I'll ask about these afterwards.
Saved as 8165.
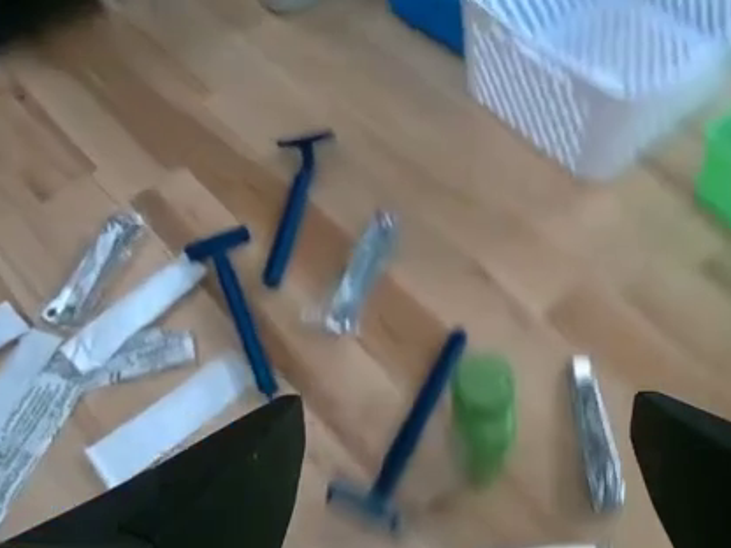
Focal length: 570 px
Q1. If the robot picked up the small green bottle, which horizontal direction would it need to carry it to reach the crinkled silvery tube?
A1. left

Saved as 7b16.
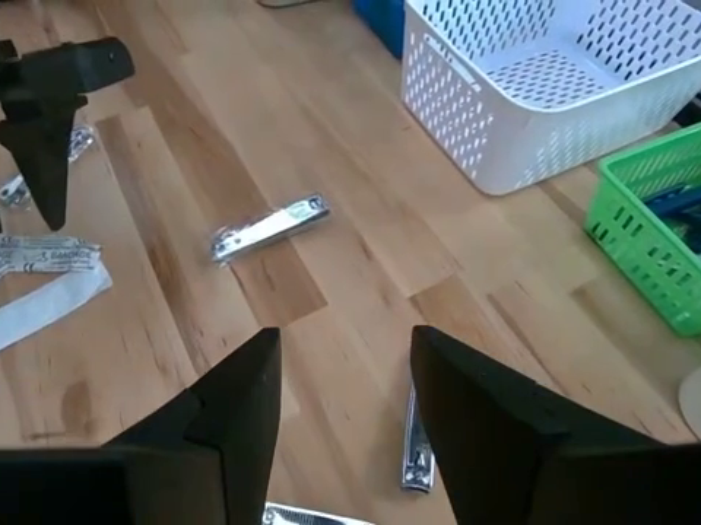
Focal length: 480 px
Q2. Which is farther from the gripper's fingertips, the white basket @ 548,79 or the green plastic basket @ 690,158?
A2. white basket

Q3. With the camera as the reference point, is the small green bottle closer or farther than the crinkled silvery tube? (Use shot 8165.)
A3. closer

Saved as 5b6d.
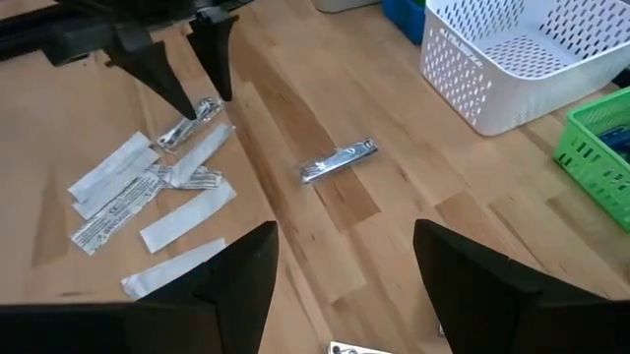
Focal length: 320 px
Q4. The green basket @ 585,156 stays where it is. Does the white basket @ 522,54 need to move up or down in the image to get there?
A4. down

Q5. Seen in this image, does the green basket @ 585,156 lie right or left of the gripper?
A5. right

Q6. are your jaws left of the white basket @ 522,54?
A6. yes

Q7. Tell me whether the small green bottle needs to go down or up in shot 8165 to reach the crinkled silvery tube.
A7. up

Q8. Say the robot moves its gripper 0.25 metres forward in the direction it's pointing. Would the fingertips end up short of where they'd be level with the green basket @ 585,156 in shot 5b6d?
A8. no

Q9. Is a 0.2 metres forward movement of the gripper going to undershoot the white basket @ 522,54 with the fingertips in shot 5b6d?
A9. yes

